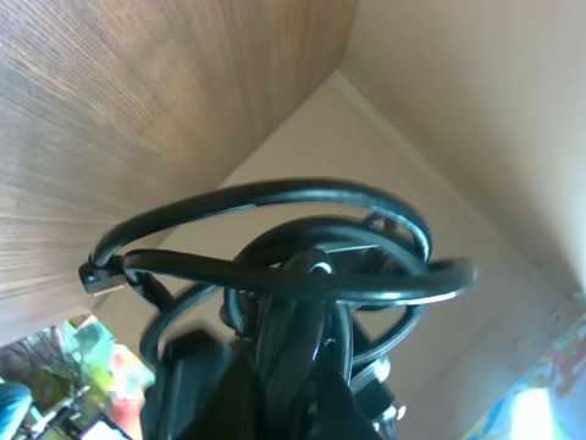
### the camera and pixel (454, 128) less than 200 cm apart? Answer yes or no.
yes

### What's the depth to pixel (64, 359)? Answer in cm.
~224.8 cm

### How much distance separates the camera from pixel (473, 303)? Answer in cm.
~88.1 cm

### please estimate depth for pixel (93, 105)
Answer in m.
~0.322 m

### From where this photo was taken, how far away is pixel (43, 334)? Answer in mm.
~2246 mm

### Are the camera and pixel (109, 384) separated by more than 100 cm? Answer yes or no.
yes

